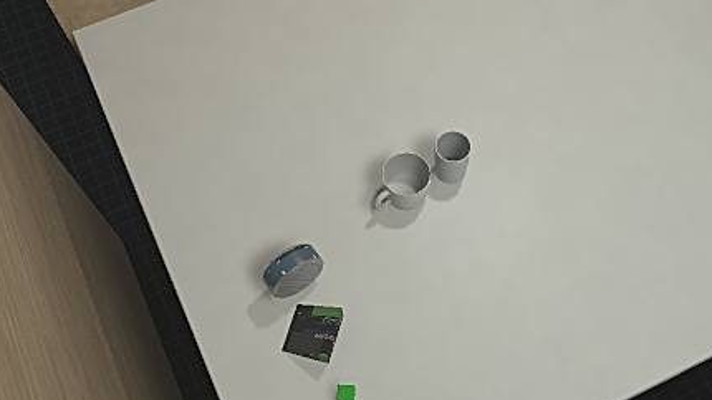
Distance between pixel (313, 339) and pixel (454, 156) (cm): 36cm
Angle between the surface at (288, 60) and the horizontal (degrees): 0 degrees
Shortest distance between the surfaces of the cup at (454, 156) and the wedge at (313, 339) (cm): 26cm
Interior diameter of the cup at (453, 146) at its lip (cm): 5cm
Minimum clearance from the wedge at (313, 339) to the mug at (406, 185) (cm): 16cm
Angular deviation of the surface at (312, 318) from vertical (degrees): 61 degrees
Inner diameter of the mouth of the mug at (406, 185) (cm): 7cm
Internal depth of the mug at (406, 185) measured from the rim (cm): 6cm
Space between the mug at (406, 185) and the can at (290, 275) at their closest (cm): 11cm
